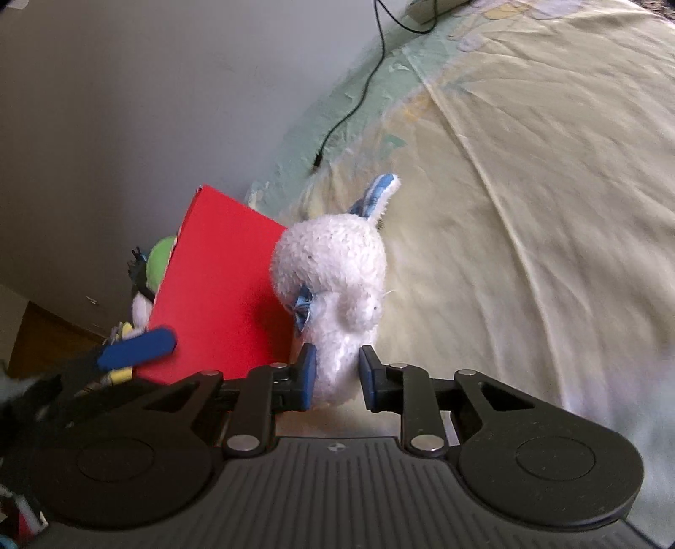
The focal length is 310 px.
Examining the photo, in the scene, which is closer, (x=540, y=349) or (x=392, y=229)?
(x=540, y=349)

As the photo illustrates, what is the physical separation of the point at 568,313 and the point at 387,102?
304mm

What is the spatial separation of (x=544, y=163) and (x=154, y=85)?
73.5cm

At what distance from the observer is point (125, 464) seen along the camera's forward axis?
0.04 meters

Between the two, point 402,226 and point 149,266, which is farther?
point 149,266

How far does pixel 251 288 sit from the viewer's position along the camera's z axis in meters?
0.27

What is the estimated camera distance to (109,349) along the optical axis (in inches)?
6.24

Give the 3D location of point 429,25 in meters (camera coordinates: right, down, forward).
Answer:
(0.124, -0.338, 0.313)

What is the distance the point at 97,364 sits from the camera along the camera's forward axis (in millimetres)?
150

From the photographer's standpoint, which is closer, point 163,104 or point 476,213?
point 476,213

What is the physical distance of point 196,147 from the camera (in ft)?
2.20

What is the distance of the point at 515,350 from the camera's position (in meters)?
0.12

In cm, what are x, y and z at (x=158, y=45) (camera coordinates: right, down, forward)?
(-36.8, -46.9, 43.5)

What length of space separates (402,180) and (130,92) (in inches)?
27.26

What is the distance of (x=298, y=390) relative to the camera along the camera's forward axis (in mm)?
93

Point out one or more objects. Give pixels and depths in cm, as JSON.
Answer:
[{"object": "white plush bunny", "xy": [338, 292], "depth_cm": 14.8}, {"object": "red cardboard box", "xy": [220, 287], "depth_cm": 25.2}]

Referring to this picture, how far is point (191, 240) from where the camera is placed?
9.74 inches

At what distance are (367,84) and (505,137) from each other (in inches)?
11.85
